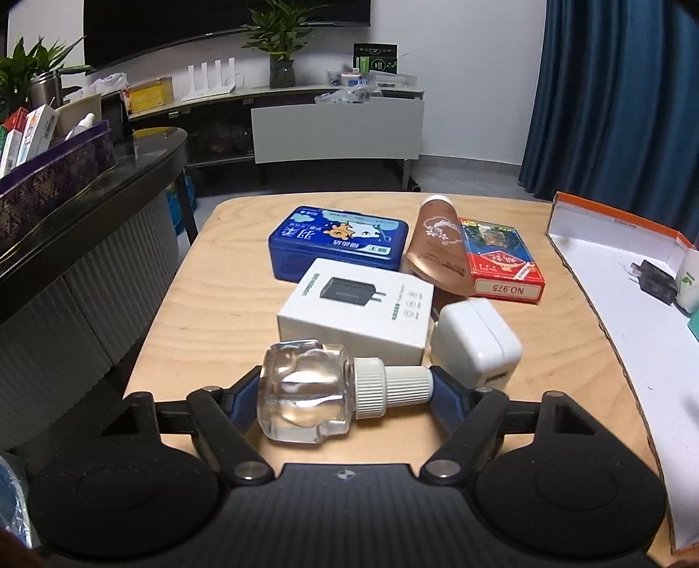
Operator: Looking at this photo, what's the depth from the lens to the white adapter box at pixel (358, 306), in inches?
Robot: 6.6 inches
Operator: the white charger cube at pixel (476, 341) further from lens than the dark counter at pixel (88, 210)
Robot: nope
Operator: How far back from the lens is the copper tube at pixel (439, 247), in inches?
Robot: 8.2 inches
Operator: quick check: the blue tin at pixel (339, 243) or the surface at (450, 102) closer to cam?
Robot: the blue tin at pixel (339, 243)
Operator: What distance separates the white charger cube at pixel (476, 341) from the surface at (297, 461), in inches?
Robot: 3.7 inches
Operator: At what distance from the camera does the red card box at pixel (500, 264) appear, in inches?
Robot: 8.5 inches
